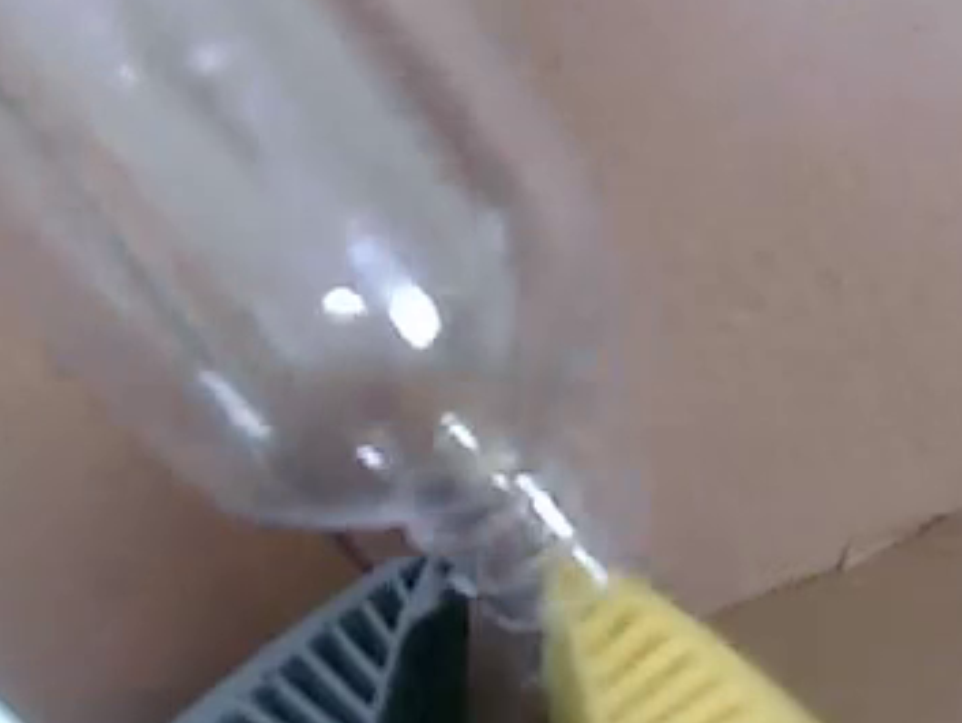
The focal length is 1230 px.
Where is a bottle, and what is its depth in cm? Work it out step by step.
Position in the image: (312, 205)
Endpoints: (27, 228), (443, 6)
Apparent size = √((443 - 27)² + (228 - 6)²) = 472 px
Physical size ≈ 5.3 cm
Depth = focal length × physical size / apparent size = 1230 × 5.3 / 472 = 13.8 cm
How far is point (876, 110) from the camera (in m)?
0.13
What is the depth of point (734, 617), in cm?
15.1
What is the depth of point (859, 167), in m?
0.13
